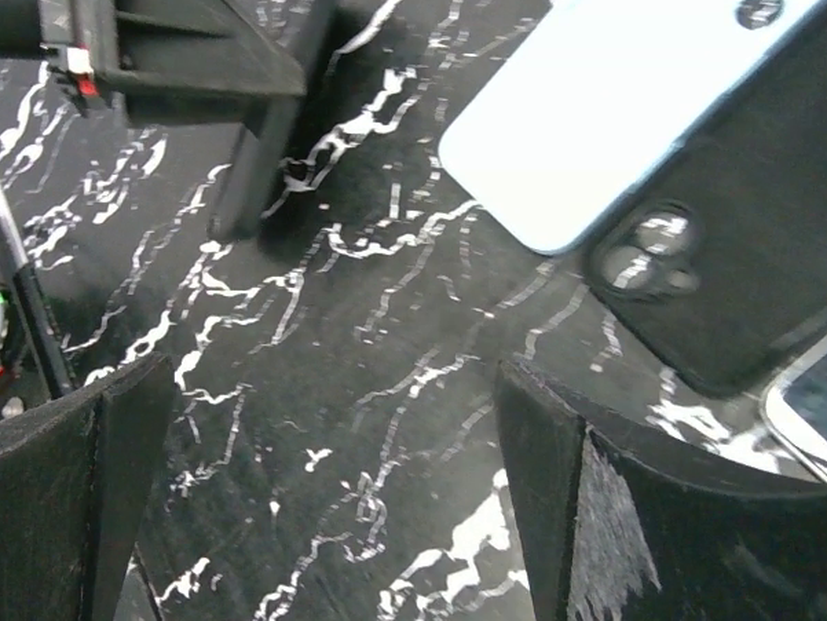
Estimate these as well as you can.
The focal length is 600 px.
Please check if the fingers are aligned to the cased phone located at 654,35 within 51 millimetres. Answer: No
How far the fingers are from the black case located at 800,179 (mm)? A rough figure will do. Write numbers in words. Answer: One hundred seventy-two millimetres
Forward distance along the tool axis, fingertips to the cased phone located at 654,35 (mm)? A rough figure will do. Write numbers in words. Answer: One hundred forty-four millimetres
